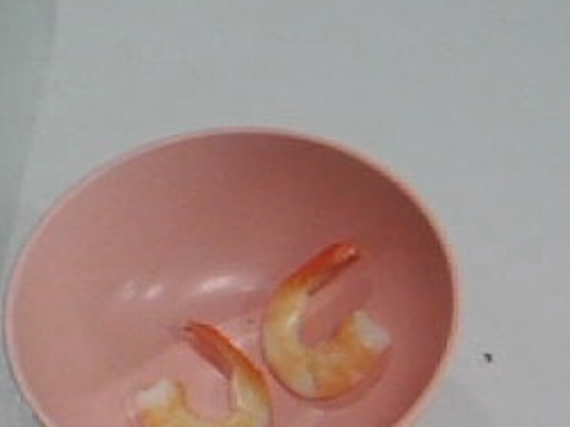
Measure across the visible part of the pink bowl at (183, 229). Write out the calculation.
True size ≈ 13.2 cm
Edge pixels: (8, 306), (454, 324)
Size in pixels = √((454 − 8)² + (324 − 306)²) = 446 px
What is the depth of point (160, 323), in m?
0.38
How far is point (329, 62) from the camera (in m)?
0.47
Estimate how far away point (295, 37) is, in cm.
47.8
